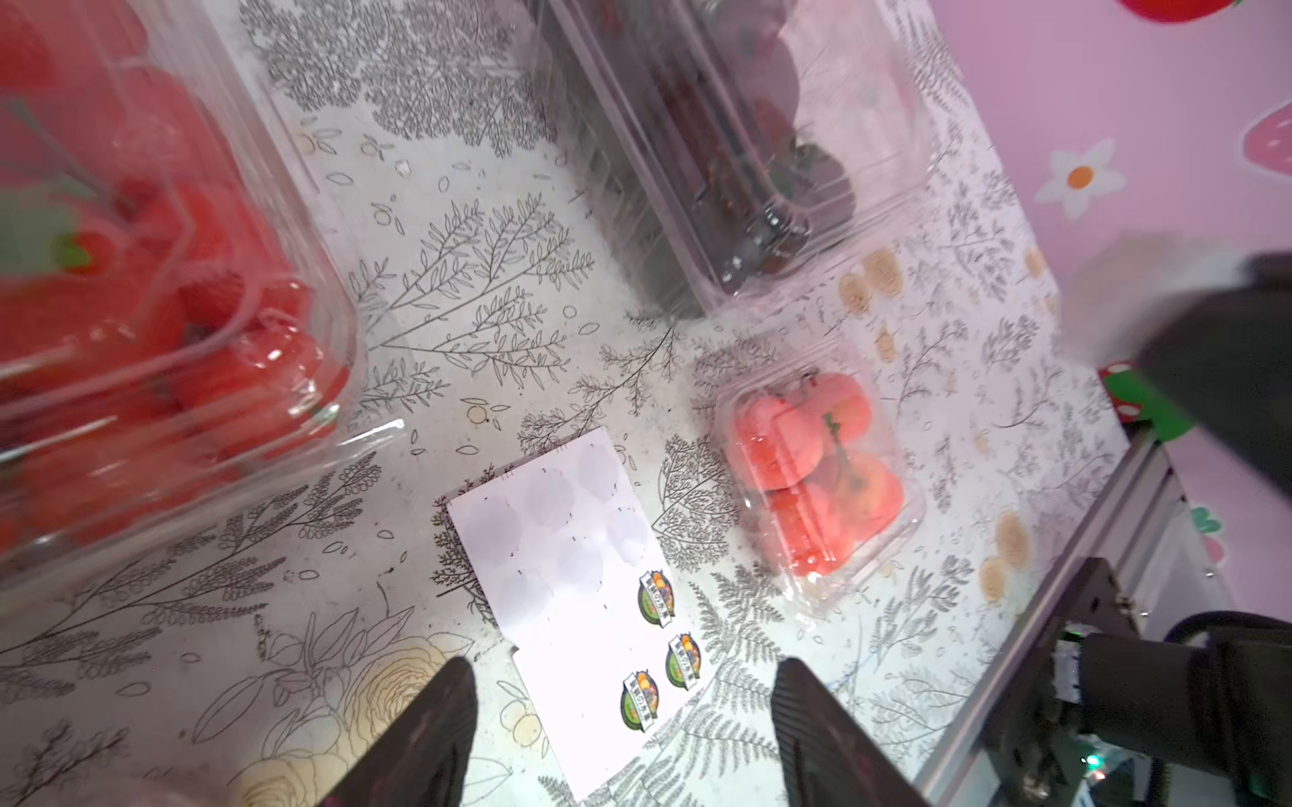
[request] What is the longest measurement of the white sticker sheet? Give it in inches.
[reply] 4.6
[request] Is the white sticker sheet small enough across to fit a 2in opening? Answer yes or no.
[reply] No.
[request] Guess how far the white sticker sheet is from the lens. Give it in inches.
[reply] 7.1
